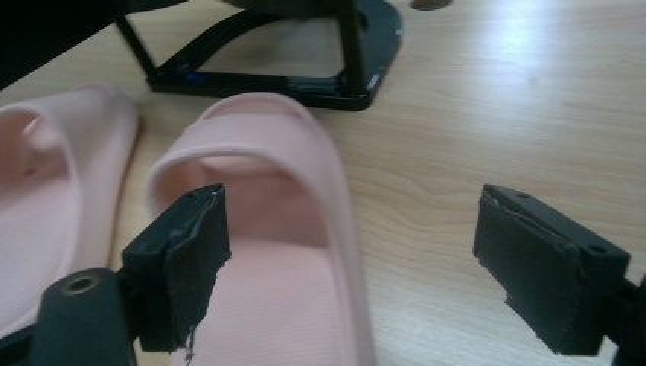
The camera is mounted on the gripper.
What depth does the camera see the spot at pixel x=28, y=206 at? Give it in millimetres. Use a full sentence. The estimated depth of the spot at pixel x=28, y=206 from the camera is 282 millimetres.
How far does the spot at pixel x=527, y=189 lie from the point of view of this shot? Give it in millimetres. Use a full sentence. The distance from the camera to the spot at pixel x=527, y=189 is 201 millimetres.
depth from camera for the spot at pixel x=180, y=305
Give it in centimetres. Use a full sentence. The camera sees the spot at pixel x=180, y=305 at a depth of 6.9 centimetres.
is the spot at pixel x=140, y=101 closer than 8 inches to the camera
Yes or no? No
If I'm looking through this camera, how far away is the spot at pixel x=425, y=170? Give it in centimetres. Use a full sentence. From the lens, the spot at pixel x=425, y=170 is about 22.5 centimetres away.
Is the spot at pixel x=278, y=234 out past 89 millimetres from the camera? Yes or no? Yes
